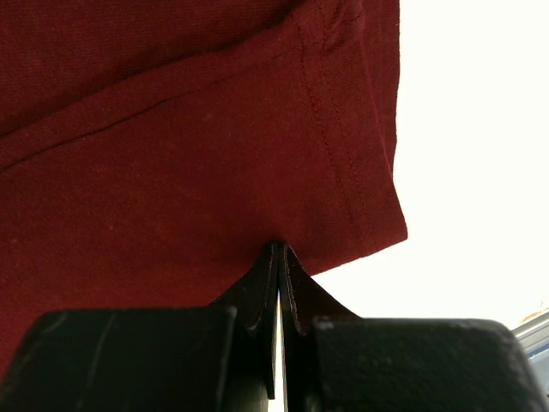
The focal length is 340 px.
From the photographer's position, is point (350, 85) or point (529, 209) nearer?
point (350, 85)

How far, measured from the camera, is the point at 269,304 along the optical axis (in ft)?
0.281

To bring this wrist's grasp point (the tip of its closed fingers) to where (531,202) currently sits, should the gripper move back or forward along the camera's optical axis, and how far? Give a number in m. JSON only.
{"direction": "forward", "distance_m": 0.055}

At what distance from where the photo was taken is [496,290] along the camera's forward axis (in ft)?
0.857

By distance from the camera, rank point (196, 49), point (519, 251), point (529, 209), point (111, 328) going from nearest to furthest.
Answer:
1. point (111, 328)
2. point (196, 49)
3. point (529, 209)
4. point (519, 251)

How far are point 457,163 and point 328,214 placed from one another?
0.072 m

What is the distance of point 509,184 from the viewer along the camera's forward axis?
186 millimetres

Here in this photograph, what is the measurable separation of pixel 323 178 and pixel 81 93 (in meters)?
0.085

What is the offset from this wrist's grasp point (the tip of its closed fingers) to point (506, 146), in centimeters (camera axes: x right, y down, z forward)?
(11.4, -5.0, 1.7)

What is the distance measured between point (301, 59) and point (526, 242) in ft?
0.711

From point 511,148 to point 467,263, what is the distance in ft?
0.282

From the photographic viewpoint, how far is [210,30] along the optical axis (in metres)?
0.098

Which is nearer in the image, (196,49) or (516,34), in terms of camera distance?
(196,49)

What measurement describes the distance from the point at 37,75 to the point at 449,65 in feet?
0.452

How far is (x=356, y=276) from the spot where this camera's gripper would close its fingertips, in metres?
0.061

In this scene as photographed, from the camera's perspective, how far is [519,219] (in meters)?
0.210

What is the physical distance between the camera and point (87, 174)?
0.357 ft

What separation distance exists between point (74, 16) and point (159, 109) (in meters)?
0.031

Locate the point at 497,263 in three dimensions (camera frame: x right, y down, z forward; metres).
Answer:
(0.152, 0.037, 0.236)

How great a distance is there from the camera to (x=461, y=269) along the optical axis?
0.731 feet

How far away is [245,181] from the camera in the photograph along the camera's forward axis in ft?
0.407

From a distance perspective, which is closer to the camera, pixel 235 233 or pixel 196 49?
pixel 196 49

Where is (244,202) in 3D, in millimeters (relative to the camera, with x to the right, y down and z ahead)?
(-14, -3, 129)

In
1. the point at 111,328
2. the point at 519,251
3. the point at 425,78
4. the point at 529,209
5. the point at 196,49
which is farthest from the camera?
the point at 519,251

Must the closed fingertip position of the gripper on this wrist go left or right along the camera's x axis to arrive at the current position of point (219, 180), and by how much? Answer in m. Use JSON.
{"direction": "left", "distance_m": 0.021}

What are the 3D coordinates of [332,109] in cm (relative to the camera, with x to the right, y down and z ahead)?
(1.8, -3.6, 11.8)

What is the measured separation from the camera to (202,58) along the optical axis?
10.1 cm
